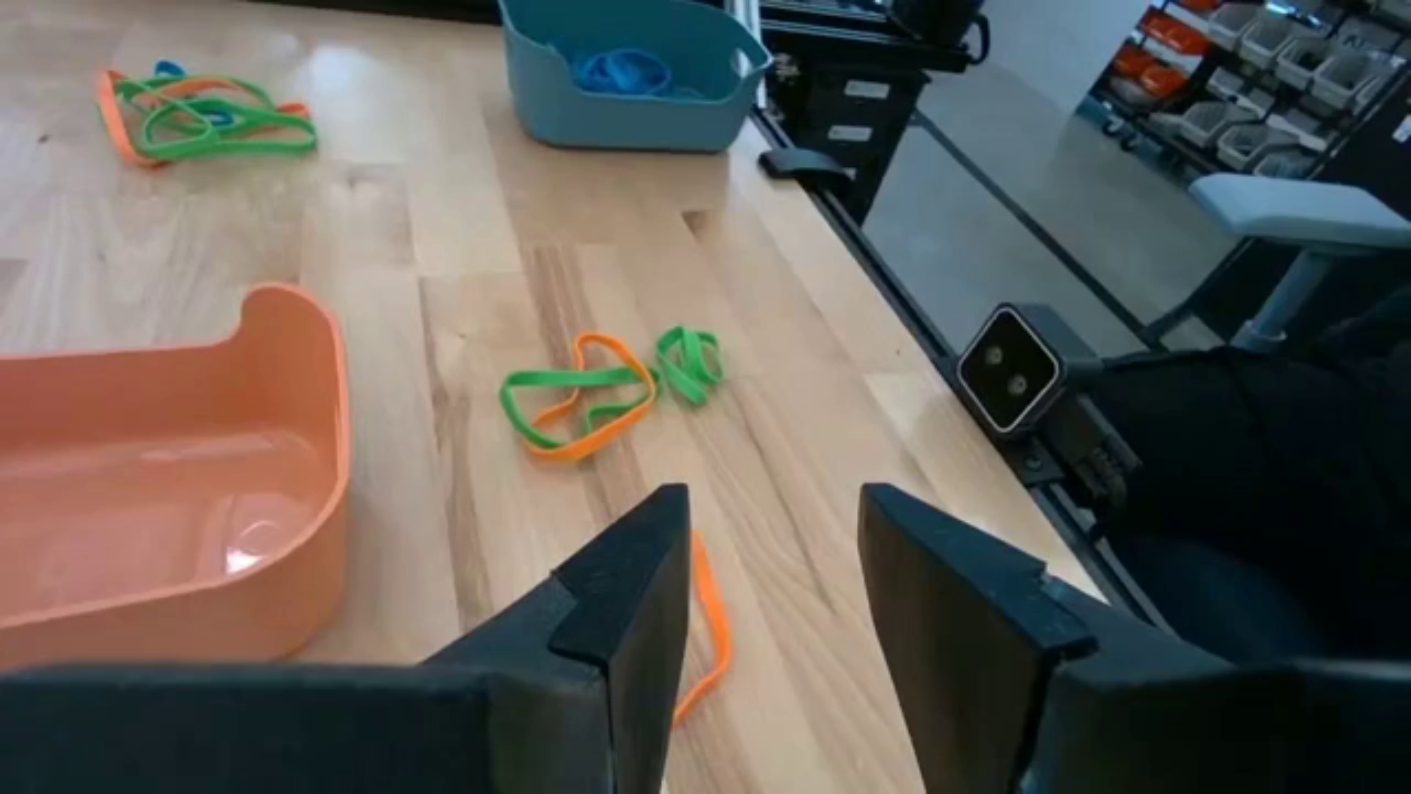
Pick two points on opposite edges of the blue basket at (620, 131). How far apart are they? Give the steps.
Physical size ≈ 14.6 cm
Edge pixels: (510, 76), (761, 76)
Apparent size = 761 − 510 = 251 px
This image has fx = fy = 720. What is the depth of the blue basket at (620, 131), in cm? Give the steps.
Depth = focal length × physical size ÷ apparent size = 720 × 14.6 ÷ 251 = 41.9 cm
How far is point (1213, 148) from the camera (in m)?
2.772
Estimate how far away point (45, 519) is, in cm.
20.4
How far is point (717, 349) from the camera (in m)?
0.320
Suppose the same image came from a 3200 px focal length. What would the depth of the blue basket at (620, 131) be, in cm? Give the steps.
Depth = focal length × physical size ÷ apparent size = 3200 × 14.6 ÷ 251 = 186.1 cm
